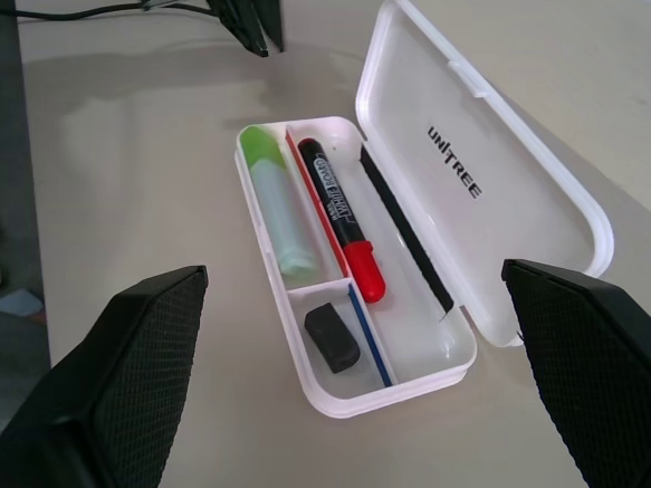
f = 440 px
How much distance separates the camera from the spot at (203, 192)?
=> Close to 29.5 cm.
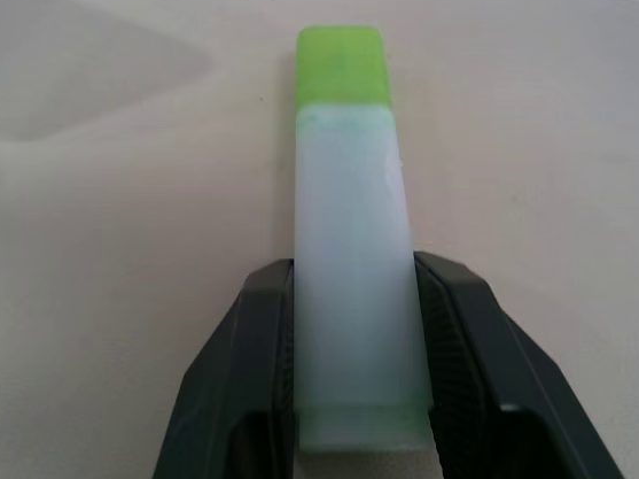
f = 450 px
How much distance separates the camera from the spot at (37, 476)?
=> Close to 8.3 cm.
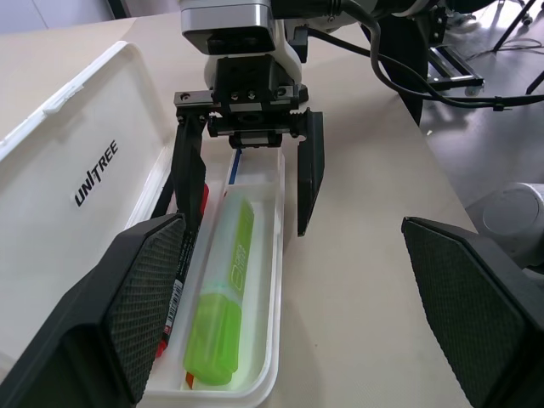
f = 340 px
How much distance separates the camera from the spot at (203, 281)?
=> Close to 17.8 cm.
